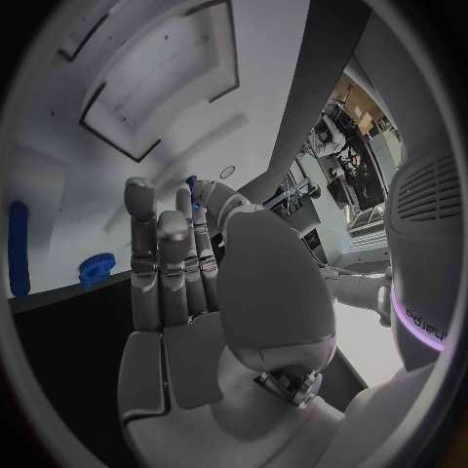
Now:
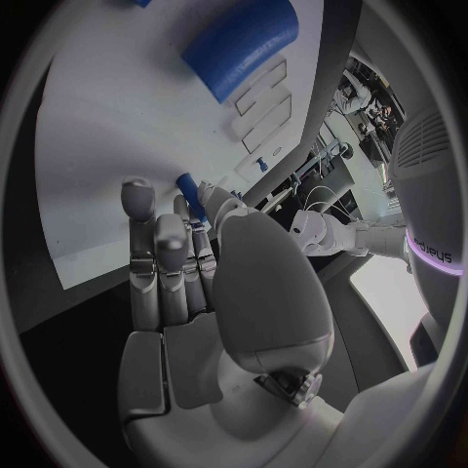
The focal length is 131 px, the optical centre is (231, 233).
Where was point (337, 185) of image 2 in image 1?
[304, 223]
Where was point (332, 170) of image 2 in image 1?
[300, 207]
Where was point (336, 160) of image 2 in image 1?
[305, 198]
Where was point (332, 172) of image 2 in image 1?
[300, 209]
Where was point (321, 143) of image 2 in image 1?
[291, 180]
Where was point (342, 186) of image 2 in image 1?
[308, 224]
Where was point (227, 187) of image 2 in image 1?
hidden
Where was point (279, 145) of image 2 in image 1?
[231, 164]
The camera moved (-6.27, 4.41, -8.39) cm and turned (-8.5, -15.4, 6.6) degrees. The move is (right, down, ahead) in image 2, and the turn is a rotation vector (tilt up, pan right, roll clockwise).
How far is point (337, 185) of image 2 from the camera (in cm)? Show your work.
Match in image 1: (304, 223)
Lens distortion: too large to triangulate
Depth by eye ≈ 114.6 cm
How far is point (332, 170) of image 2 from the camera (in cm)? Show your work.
Match in image 1: (300, 207)
Lens distortion: too large to triangulate
Depth by eye ≈ 117.3 cm
